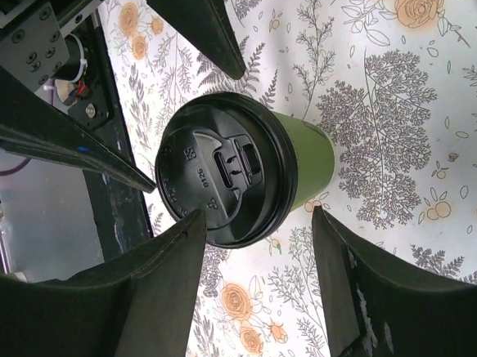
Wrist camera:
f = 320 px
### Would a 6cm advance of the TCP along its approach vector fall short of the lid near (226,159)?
Nope

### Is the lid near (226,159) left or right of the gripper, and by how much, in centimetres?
1.8cm left

